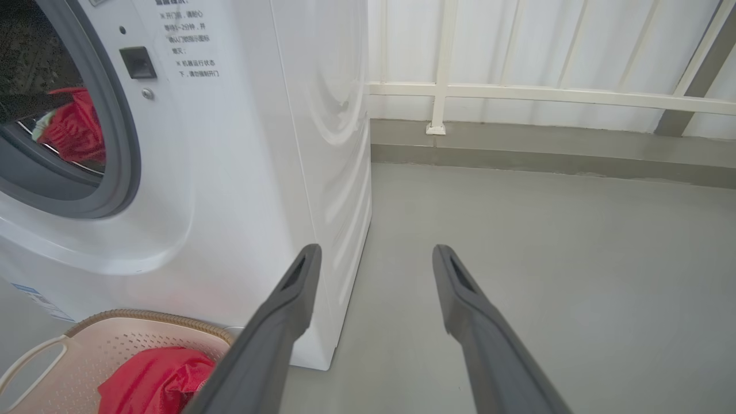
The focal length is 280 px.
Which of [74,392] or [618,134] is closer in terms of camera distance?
[74,392]

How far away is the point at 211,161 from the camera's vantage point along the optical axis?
0.757 feet

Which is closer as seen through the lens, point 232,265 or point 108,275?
point 232,265

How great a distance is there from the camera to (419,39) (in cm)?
101.7

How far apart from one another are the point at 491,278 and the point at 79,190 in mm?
745

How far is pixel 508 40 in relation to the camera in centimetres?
97.8

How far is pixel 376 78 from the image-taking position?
1.090 meters

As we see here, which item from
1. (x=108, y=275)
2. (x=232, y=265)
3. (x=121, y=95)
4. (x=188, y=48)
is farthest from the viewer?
(x=108, y=275)

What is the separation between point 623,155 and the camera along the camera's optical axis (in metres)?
0.953

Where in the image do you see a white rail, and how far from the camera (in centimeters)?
(518, 92), 101.4 centimeters

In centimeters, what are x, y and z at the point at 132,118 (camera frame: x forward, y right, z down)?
(24.2, -20.8, -9.9)

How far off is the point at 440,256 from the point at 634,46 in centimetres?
134.8

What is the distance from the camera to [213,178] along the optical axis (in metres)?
0.241

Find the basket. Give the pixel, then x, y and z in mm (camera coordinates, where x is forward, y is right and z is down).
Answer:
(114, 338), at (449, -417, 180)

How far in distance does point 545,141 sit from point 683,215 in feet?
1.576

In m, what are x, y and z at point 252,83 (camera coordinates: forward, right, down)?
(0.190, -0.078, -0.100)

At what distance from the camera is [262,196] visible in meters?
0.246

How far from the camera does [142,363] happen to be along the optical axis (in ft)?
1.333

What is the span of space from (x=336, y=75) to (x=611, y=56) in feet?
3.739
